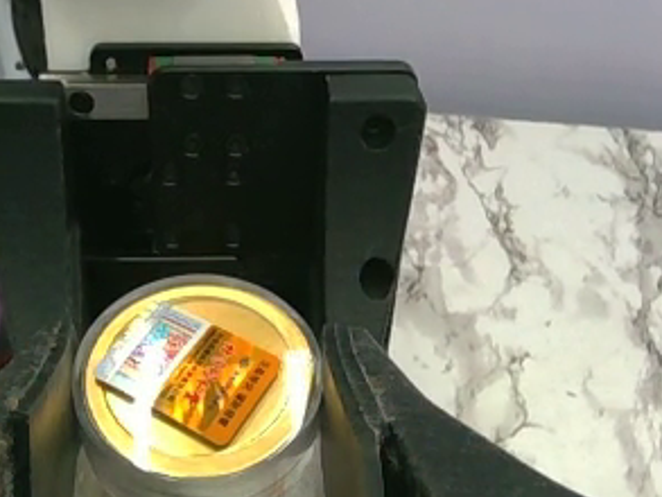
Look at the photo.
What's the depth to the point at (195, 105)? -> The point at (195, 105) sits about 19.9 centimetres away.
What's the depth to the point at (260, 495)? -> The point at (260, 495) sits about 13.4 centimetres away.
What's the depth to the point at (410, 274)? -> The point at (410, 274) sits about 60.8 centimetres away.
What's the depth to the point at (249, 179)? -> The point at (249, 179) sits about 21.1 centimetres away.
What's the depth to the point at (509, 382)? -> The point at (509, 382) sits about 55.3 centimetres away.
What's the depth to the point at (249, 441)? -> The point at (249, 441) sits about 13.0 centimetres away.
